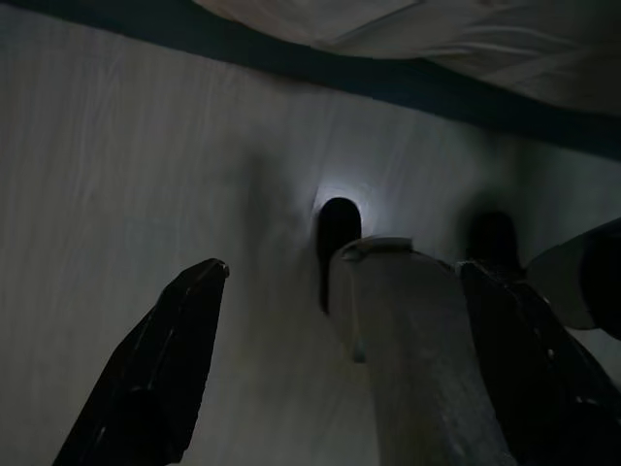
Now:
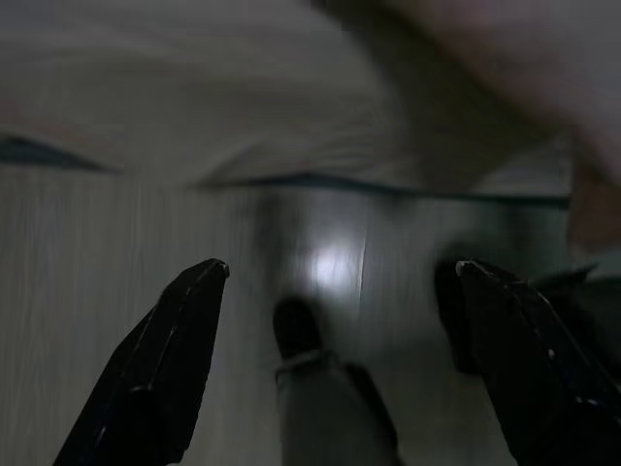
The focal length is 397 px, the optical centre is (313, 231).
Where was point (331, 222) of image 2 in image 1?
[405, 150]
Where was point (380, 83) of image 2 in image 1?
out of view
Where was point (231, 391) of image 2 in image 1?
[280, 309]
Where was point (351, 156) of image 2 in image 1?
[498, 42]
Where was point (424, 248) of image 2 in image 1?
[499, 189]
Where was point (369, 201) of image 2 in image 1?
[448, 132]
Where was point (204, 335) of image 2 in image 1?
on the gripper
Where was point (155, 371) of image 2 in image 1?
on the gripper
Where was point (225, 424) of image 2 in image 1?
[270, 341]
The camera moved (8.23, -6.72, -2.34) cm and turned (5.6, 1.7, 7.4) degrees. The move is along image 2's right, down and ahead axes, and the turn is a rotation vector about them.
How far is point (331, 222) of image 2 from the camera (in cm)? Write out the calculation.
Same point in image 1: (405, 150)
Lens distortion: small
Corrected for the turn = (405, 150) rotated by (-5.6, -1.7, -7.4) degrees = (383, 180)
Parallax in x = 383 - 331 = 52 px
Pixels from centre = 383 - 313 = 70 px
Depth = (focal length * move right - pixels from centre * move ahead) / parallax = (397 * 8.23 - 70 * (-2.34)) / 52 = (3267.31 - (-163.8)) / 52 = 3431.11 / 52 = 66.0 cm
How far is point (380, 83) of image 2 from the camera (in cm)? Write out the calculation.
Same point in image 1: out of view, so can't triangulate
Depth ~ 24.6 cm
